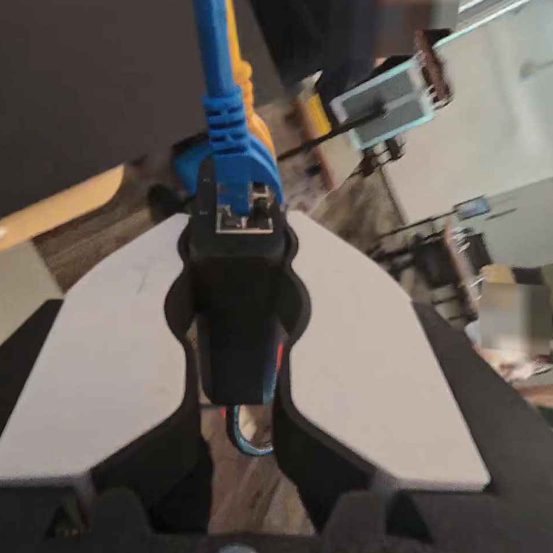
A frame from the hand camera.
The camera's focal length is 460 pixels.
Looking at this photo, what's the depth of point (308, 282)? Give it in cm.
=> Around 10.0 centimeters.
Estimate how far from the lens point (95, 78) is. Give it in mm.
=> Somewhere near 485 millimeters.
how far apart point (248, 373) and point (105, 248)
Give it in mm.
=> That's roughly 1752 millimeters.
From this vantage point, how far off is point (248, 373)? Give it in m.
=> About 0.123 meters from the camera.
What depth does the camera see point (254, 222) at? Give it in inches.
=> Depth: 4.1 inches.
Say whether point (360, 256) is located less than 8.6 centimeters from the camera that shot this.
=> No.
